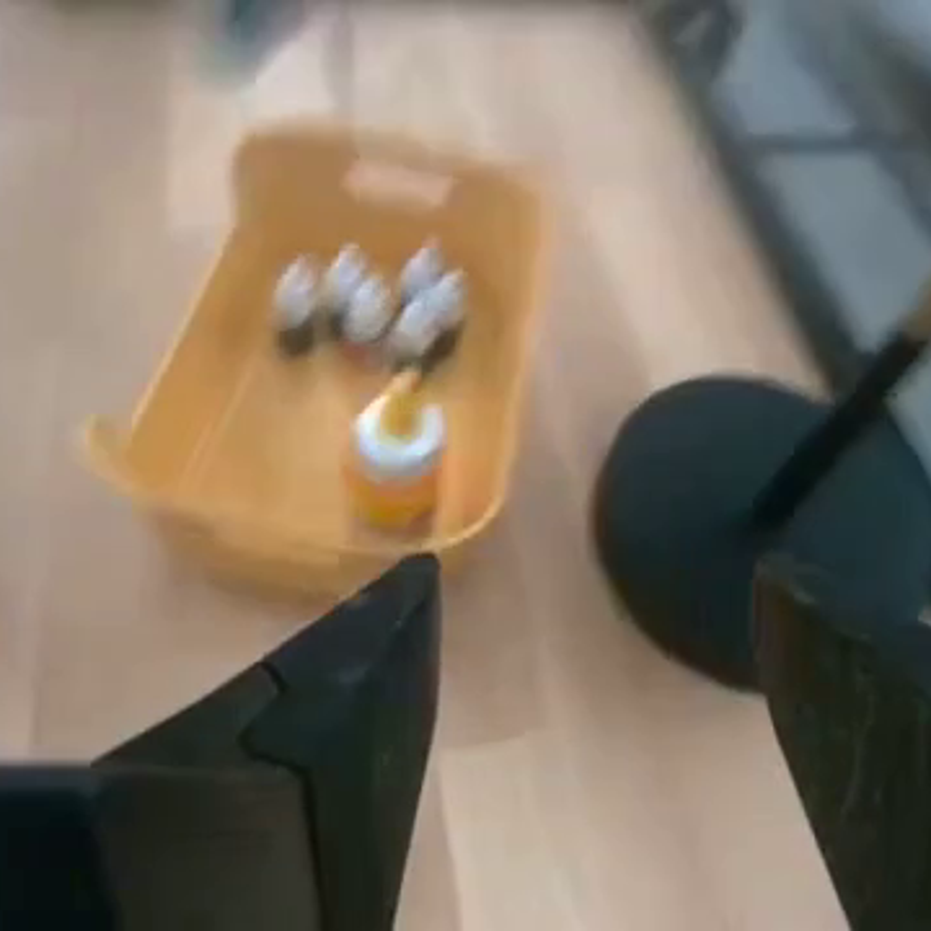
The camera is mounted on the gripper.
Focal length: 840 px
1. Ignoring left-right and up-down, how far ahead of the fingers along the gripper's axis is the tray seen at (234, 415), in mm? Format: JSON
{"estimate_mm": 266}
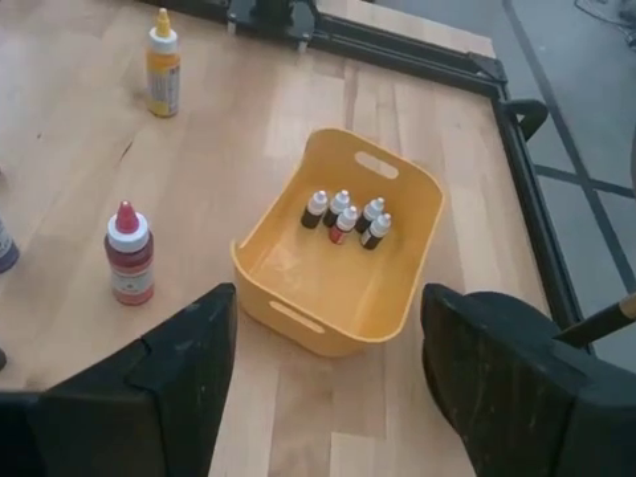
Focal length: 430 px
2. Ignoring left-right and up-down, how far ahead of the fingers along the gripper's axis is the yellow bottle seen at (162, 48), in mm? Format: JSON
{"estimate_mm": 377}
